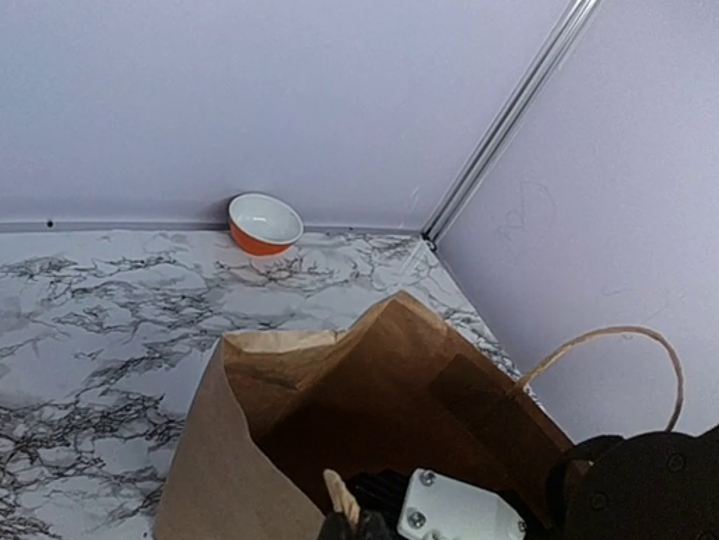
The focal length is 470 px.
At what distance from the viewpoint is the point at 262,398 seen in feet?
0.818

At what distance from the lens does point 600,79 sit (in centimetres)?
72.2

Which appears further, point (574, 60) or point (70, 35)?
point (574, 60)

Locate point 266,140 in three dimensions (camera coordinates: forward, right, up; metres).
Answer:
(0.684, -0.139, 0.195)

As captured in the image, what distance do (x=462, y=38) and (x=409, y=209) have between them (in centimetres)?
37.1

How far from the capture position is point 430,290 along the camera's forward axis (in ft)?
2.825

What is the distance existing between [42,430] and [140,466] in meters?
0.108

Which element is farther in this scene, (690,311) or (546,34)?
(546,34)

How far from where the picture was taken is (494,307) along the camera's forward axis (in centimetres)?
93.1

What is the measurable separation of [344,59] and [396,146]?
0.217 meters

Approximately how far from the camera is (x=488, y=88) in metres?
0.808

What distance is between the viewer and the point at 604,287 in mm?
740

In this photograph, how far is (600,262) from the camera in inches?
29.41

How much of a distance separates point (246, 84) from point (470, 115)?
437mm

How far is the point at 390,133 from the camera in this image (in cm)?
79.0

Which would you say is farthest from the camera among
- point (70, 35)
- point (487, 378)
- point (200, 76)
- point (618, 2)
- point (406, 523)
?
point (618, 2)

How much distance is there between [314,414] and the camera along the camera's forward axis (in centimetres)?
32.8

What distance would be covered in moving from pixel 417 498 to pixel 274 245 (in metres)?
0.534

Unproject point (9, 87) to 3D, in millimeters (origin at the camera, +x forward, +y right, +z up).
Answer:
(429, -417, 223)

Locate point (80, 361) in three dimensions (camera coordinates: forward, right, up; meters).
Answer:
(0.454, -0.309, -0.100)

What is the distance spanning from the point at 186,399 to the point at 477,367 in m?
0.353

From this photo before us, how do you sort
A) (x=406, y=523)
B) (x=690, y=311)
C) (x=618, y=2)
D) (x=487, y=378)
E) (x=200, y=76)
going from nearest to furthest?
1. (x=406, y=523)
2. (x=487, y=378)
3. (x=200, y=76)
4. (x=690, y=311)
5. (x=618, y=2)

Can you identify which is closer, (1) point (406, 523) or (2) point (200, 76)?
(1) point (406, 523)
